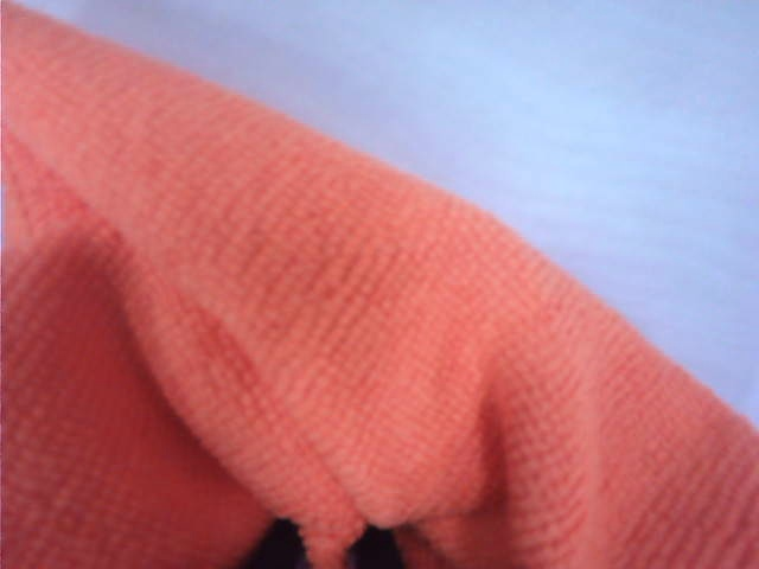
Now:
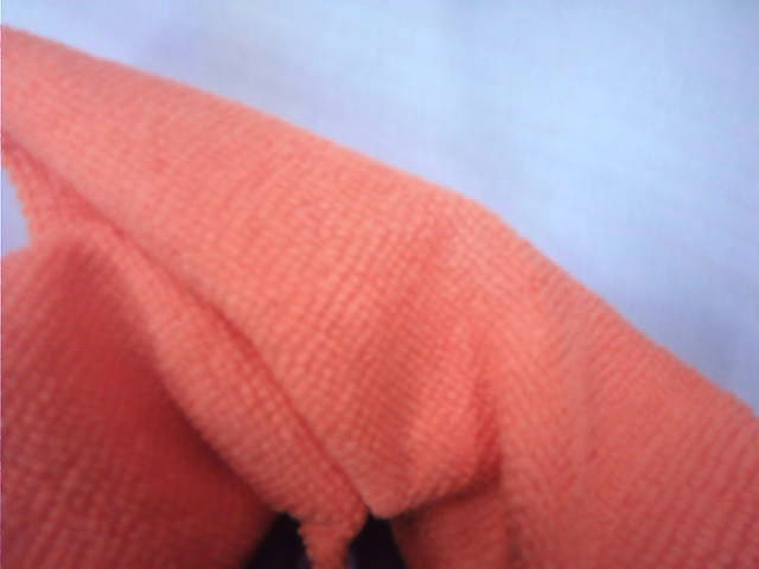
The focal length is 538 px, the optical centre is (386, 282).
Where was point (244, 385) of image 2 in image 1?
moved
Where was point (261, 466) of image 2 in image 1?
moved
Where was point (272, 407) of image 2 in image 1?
moved
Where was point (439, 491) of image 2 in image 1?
moved
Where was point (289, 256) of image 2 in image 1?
moved
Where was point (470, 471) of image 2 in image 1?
moved
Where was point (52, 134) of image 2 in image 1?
moved
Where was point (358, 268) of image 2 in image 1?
moved
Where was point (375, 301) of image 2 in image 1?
moved
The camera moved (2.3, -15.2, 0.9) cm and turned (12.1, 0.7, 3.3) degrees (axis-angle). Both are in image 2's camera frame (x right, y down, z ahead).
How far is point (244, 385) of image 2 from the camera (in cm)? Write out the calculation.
Match in image 1: it moved, so can't triangulate
Depth ≈ 7.4 cm
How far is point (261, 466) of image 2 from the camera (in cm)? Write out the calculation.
Match in image 1: it moved, so can't triangulate
Depth ≈ 7.3 cm
